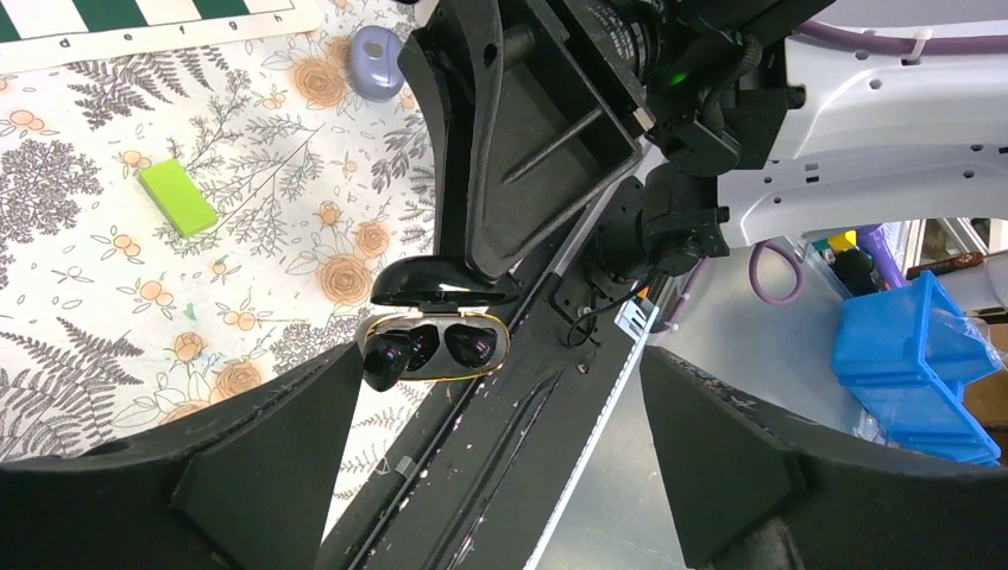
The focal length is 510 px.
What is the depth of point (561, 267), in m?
0.500
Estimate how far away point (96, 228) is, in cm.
32.8
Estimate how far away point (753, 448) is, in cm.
8.3
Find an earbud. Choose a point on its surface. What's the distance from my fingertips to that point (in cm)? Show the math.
Where the fingertips would meet: at (498, 354), depth ~ 14.9 cm
Earbud: at (471, 341), depth ~ 16.2 cm
Ahead = object depth - fingertip depth = 16.2 - 14.9 = 1.3 cm
Right of the fingertips ~ -0.9 cm
Down from the fingertips ~ -0.3 cm
Straight-line distance = sqrt(ahead**2 + right**2 + down**2) = sqrt(1.3**2 + (-0.9)**2 + (-0.3)**2) = 1.6 cm
